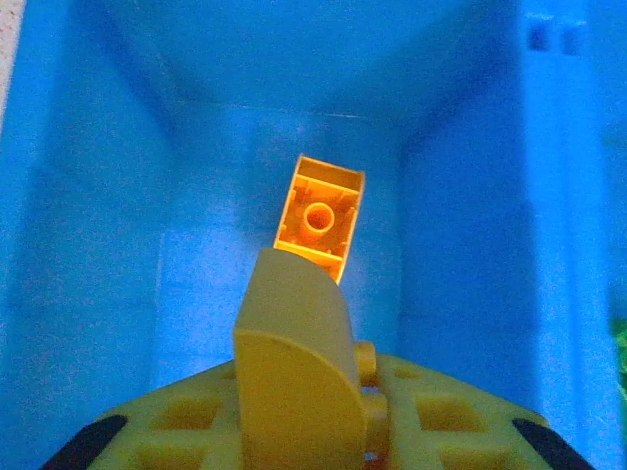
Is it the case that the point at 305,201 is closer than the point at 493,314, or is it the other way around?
the point at 493,314

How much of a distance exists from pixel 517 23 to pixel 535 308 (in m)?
0.09

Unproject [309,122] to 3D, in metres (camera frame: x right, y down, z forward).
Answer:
(-0.002, -0.062, 0.213)

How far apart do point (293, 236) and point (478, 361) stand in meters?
0.09

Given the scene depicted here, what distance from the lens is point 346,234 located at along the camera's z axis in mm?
171

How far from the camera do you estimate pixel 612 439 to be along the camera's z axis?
0.10 m

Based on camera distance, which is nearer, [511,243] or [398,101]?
[511,243]

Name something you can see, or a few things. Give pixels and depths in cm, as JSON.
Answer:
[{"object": "orange brick", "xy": [319, 216], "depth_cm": 17.5}]

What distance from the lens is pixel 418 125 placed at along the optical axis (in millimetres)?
198

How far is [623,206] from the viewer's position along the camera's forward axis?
0.23m

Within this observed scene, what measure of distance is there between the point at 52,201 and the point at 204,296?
0.343ft

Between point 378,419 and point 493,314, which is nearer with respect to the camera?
point 378,419

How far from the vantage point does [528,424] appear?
0.06 m

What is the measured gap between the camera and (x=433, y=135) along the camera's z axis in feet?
0.59

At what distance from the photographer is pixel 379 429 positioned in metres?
0.07

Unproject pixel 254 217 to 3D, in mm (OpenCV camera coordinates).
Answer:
(-32, -9, 208)

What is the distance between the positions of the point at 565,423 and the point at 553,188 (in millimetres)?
62

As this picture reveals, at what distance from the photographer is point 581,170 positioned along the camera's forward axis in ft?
0.37
